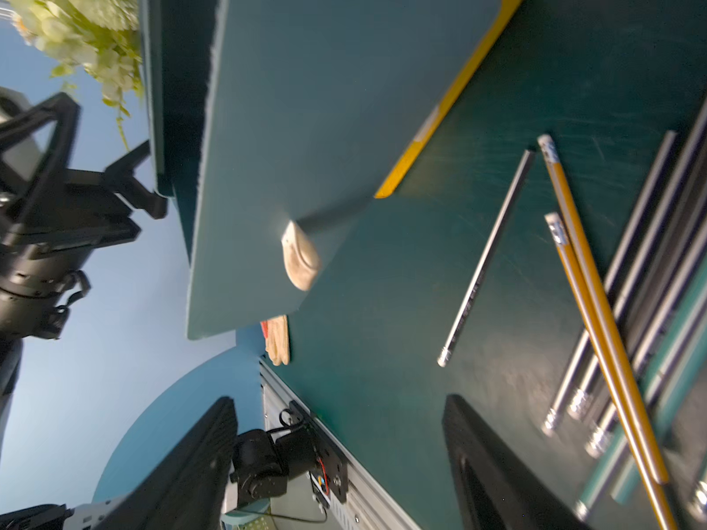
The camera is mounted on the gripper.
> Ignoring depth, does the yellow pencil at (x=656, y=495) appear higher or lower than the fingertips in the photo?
Lower.
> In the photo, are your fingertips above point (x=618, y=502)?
Yes.
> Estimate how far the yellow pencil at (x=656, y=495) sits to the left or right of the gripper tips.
172 mm right.
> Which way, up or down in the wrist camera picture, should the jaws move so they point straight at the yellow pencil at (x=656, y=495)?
Down.
